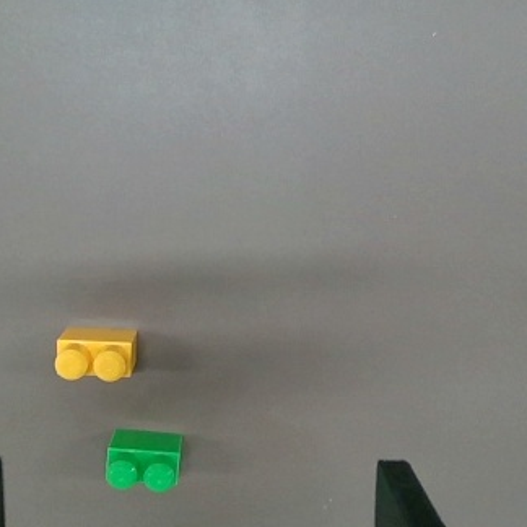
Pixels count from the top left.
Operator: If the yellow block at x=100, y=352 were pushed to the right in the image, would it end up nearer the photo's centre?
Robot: yes
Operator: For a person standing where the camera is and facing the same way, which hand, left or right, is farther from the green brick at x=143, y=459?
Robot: right
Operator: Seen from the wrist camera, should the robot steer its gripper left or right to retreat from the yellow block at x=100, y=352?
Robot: right
